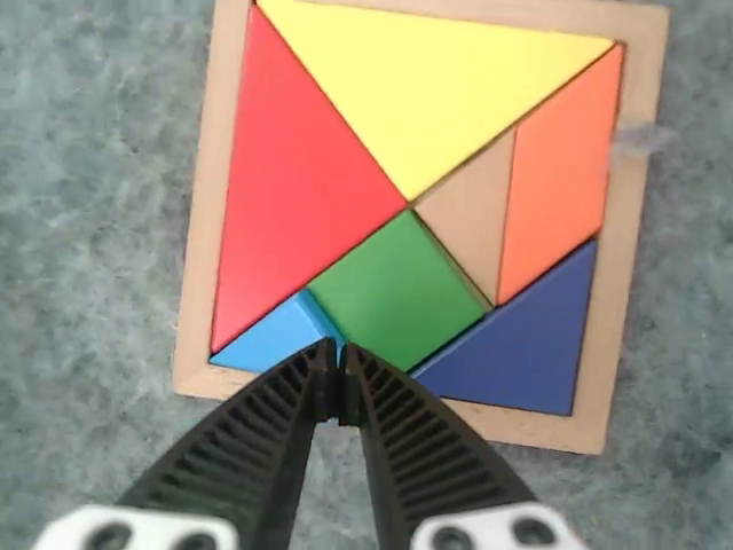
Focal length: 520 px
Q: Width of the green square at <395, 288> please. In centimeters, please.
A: approx. 3.9 centimeters
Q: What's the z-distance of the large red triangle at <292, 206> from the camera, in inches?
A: approx. 6.1 inches
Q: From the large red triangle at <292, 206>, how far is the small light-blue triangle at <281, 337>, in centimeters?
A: approx. 3.9 centimeters
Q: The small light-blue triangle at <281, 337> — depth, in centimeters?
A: approx. 15.5 centimeters
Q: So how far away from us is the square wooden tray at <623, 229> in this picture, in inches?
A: approx. 5.9 inches
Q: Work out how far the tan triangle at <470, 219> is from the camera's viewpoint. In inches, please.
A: approx. 6.0 inches
